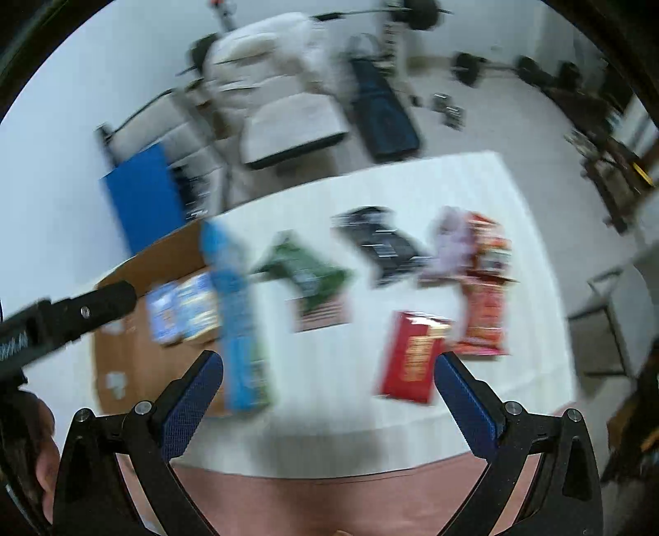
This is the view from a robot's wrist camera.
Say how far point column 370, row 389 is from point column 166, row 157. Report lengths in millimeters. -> Around 1027 millimeters.
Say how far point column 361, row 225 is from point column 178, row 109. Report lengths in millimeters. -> Around 797 millimeters.
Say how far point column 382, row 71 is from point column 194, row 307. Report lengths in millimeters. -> Around 1744 millimeters.
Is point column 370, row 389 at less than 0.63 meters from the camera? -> Yes.
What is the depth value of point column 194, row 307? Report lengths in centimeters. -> Around 32.4 centimeters.
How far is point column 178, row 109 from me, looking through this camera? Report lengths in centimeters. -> Around 61.2 centimeters.
